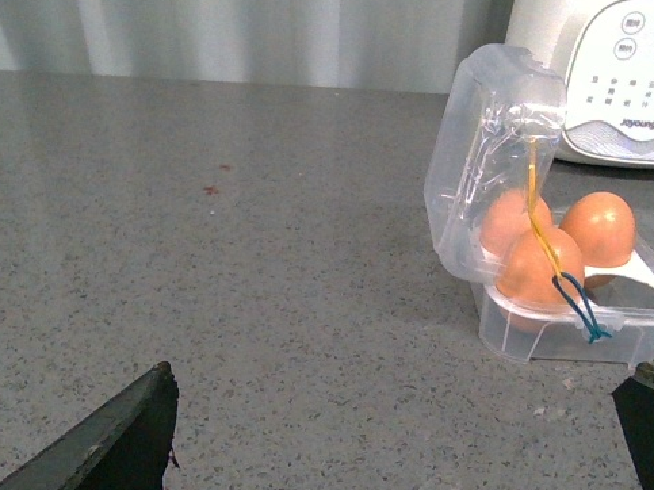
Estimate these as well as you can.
Prompt: Give me the depth of point (577, 57).
Response: 44.3 centimeters

Prompt: distance camera the box at (528, 329)
Response: 25.6 centimeters

Prompt: what is distance of point (559, 88) to the camera
Response: 20.7 centimeters

Prompt: depth from camera for point (222, 263)
Response: 34.3 centimeters

Prompt: depth of point (134, 466)
Response: 8.3 centimeters

Prompt: Distance of point (375, 310) from the lens?
Response: 30.2 centimeters

